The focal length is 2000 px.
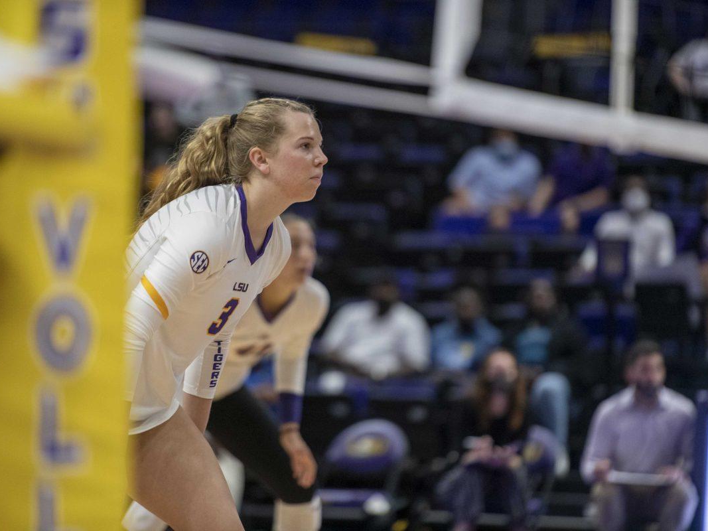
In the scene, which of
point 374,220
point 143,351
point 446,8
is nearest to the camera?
point 143,351

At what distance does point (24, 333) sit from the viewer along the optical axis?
2.89m

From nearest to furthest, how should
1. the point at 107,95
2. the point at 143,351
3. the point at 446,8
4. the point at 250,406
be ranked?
the point at 107,95, the point at 143,351, the point at 250,406, the point at 446,8

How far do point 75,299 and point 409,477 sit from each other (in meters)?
10.7

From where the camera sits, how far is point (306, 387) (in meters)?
15.2

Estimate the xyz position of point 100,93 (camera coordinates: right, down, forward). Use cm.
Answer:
(-37, -25, 291)

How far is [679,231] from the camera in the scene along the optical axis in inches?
780

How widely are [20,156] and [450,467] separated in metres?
10.9

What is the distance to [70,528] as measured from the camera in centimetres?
301

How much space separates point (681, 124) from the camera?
712 inches

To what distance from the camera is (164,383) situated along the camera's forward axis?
646 cm

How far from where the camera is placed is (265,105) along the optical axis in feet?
22.2

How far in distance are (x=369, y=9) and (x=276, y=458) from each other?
2060 centimetres

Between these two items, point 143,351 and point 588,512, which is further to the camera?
point 588,512

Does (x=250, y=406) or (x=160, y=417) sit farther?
(x=250, y=406)

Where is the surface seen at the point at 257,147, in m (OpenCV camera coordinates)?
(-0.32, -0.39, 6.64)

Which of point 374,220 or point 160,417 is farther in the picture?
point 374,220

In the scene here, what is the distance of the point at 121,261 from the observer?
308 cm

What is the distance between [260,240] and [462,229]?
49.2 feet

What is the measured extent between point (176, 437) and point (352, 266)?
14421 mm

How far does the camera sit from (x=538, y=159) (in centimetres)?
2352

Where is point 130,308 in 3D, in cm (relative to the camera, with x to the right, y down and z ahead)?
(-65, 13, 581)

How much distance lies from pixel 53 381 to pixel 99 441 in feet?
0.46
